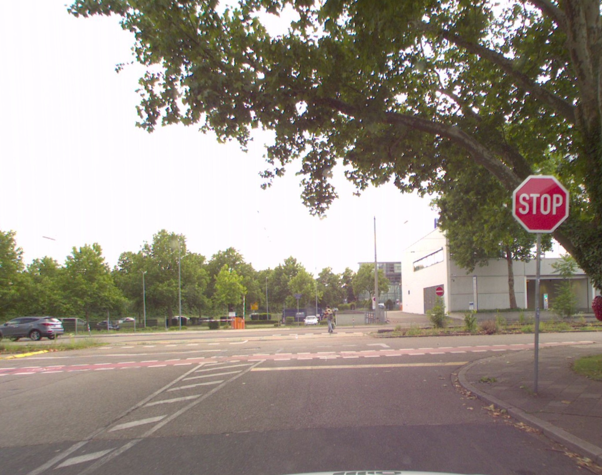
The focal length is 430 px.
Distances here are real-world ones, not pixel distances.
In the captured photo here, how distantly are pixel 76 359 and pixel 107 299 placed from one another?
57.7 m

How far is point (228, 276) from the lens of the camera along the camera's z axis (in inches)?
3090

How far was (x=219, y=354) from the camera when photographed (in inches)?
595

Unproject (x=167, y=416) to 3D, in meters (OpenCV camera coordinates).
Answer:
(-1.92, 2.59, 6.25)

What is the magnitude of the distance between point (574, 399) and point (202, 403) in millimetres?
5831

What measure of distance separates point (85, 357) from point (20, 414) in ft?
35.2

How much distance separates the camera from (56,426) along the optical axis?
606cm

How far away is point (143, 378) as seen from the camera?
33.4 ft

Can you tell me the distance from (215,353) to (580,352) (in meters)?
12.1

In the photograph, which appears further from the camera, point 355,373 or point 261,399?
point 355,373

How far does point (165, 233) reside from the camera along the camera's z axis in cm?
8353

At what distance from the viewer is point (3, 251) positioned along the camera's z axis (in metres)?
60.7

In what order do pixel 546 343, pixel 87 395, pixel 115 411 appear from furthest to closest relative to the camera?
pixel 546 343 → pixel 87 395 → pixel 115 411

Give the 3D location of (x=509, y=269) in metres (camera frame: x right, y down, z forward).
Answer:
(19.78, 2.78, 38.05)

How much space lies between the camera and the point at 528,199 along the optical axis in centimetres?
658

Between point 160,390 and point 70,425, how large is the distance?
7.45 ft

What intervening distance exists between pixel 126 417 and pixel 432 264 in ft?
155

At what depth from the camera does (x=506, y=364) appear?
378 inches

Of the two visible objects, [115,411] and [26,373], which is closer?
[115,411]

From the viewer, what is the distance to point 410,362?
11250 mm

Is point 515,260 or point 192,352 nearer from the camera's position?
point 192,352

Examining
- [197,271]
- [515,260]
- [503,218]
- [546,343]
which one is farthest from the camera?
[197,271]

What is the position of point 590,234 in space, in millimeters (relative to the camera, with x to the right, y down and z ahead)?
(5866, -112, 8016)
